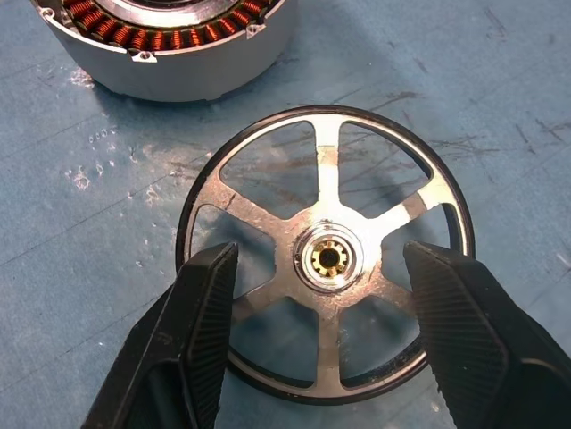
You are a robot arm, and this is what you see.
Q1. What is the Euclidean distance between the rotor near [326, 256] and the spot at pixel [230, 27]? Use a full sentence.
A1. Between the rotor near [326, 256] and the spot at pixel [230, 27], the distance is 8.2 centimeters.

Q2. closer one? the spot at pixel [199, 393] / the spot at pixel [208, 105]
Use a full sentence.
A2. Comparing how far the spot at pixel [199, 393] and the spot at pixel [208, 105] are from the camera, the nearer is the spot at pixel [199, 393].

Q3. Could you figure out which of the rotor near [326, 256] and the spot at pixel [509, 261] is farther away? Use a full sentence.
A3. Between the rotor near [326, 256] and the spot at pixel [509, 261], the one lying at greater depth is the spot at pixel [509, 261].

Q4. Distance of the spot at pixel [249, 193] from the lens? Use a full sentence.
A4. The distance from the camera to the spot at pixel [249, 193] comes out to 12.9 centimeters.

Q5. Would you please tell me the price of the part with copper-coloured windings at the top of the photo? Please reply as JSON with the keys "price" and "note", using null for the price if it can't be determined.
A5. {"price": null, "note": "The price can't be told from the photo."}

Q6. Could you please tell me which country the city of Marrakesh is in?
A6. Marrakesh is in Morocco.

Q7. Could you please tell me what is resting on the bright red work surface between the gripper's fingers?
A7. The work surface is actually blue, and a spoked metal part is resting on it between the fingers.

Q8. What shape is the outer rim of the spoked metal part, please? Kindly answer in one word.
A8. Circular

